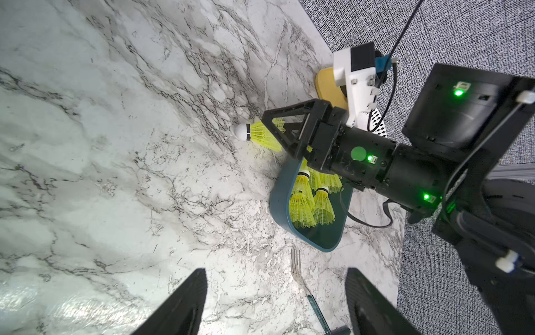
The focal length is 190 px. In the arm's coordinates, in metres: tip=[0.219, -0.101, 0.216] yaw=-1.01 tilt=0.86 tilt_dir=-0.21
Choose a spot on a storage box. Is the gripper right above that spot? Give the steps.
Storage box: pixel (279, 199)
Spot straight below the gripper: (177, 224)
Offset right in the picture ≈ 0.147 m
Offset up in the picture ≈ 0.028 m
Picture right, in the arm's axes = (cos(yaw), sin(yaw)) = (cos(-1.01), sin(-1.01)) = (0.532, -0.847)
Picture up, in the arm's axes = (-sin(yaw), cos(yaw)) = (0.847, 0.532)
Move = offset right * picture right + offset up * picture up = 0.147 * (0.532, -0.847) + 0.028 * (0.847, 0.532) = (0.102, -0.110) m
Target = tip + move = (0.219, -0.101) + (0.102, -0.110) = (0.321, -0.211) m
Length of the move = sqrt(0.102^2 + (-0.110)^2) = 0.150 m
Lined up (within 0.02 m)? 0.150 >= 0.02, so no
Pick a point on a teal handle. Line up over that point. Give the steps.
Teal handle: pixel (316, 309)
Spot straight below the gripper: (177, 224)
Offset right in the picture ≈ 0.275 m
Offset up in the picture ≈ -0.189 m
Picture right, in the arm's axes = (cos(yaw), sin(yaw)) = (cos(-1.01), sin(-1.01)) = (0.532, -0.847)
Picture up, in the arm's axes = (-sin(yaw), cos(yaw)) = (0.847, 0.532)
Move = offset right * picture right + offset up * picture up = 0.275 * (0.532, -0.847) + (-0.189) * (0.847, 0.532) = (-0.014, -0.333) m
Target = tip + move = (0.219, -0.101) + (-0.014, -0.333) = (0.205, -0.434) m
Length of the move = sqrt((-0.014)^2 + (-0.333)^2) = 0.333 m
Already lined up (within 0.02 m)? 0.333 >= 0.02, so no
